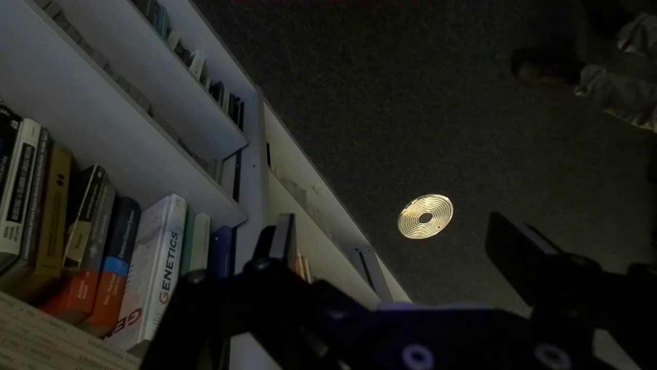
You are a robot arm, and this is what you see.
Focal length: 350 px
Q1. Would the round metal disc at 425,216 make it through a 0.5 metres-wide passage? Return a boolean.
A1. true

